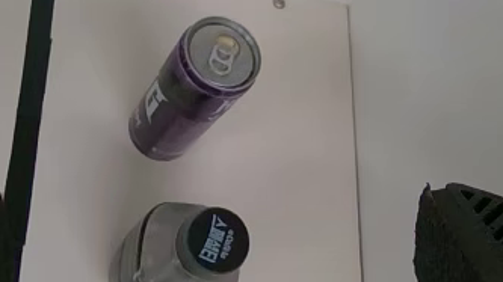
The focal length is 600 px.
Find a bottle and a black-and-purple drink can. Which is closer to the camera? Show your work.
Bottle: at (175, 264), depth ≈ 35.1 cm
Black-and-purple drink can: at (213, 67), depth ≈ 38.8 cm
Depths: 35.1 < 38.8
Closer: bottle
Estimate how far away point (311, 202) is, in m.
0.56
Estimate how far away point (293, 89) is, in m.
0.59
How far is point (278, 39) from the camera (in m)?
0.61
